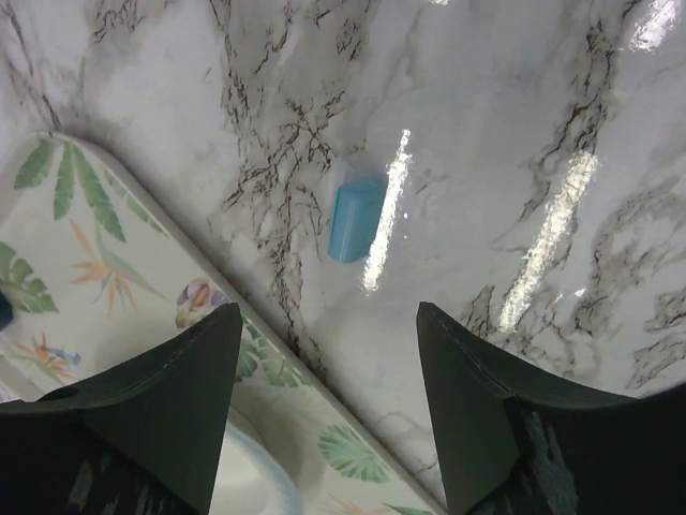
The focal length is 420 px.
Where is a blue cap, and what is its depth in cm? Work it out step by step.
Position in the image: (358, 204)
Endpoints: (349, 262), (362, 178)
Span in pixels = √((362 − 349)² + (262 − 178)²) = 85 px
Real span ≈ 4.2 cm
Depth = focal length × real span / span in pixels = 420 × 4.2 / 85 = 20.8 cm
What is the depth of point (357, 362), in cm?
27.6
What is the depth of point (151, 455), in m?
0.080
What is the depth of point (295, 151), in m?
0.211
